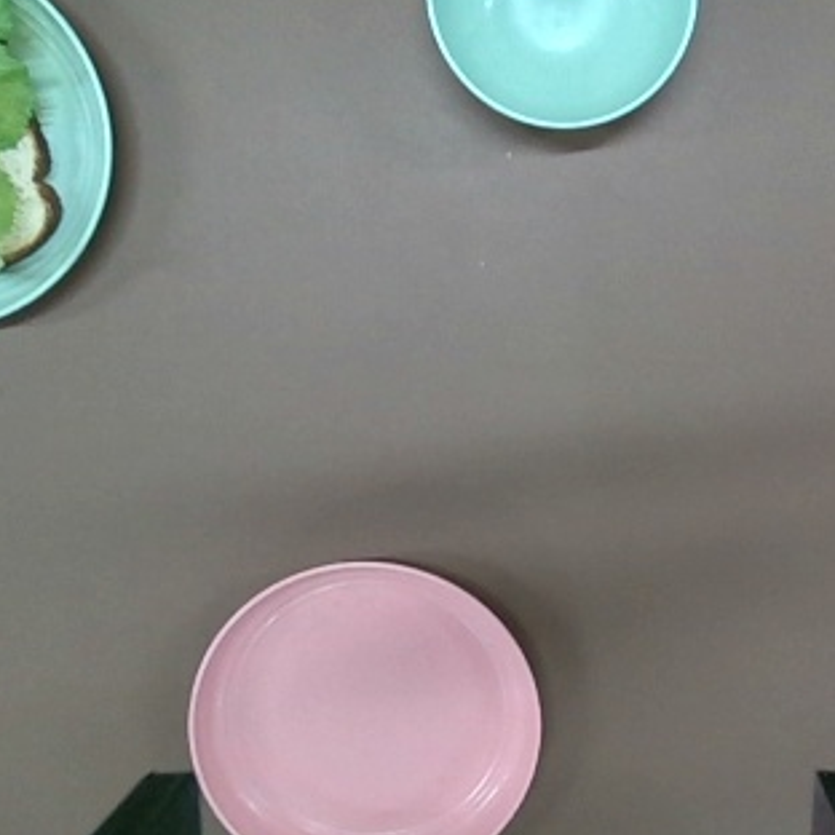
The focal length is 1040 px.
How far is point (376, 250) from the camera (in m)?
0.572
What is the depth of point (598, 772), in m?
0.621
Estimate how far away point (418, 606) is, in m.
0.596
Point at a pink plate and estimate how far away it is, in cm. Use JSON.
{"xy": [362, 723], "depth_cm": 60.7}
